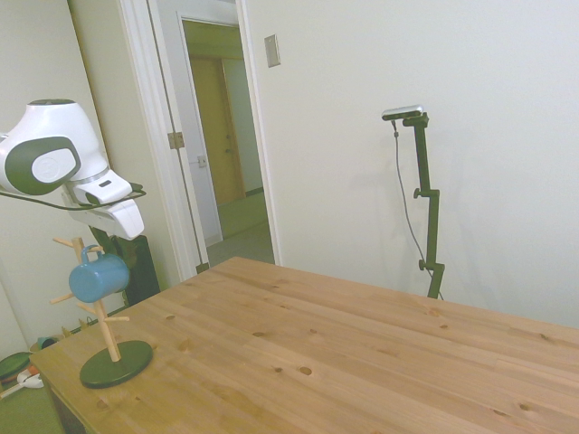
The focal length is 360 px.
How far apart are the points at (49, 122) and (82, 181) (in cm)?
11.1
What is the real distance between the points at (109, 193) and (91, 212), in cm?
9.9
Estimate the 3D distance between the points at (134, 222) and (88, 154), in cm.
14.3
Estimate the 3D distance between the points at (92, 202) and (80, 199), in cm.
2.8
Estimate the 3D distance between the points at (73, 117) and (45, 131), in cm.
5.2
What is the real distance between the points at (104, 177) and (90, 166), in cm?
3.2
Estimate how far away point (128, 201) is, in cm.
66.2
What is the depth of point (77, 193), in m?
0.639
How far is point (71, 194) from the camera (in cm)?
64.6
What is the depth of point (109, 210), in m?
0.639
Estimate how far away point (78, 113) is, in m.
0.600
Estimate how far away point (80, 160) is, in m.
0.598
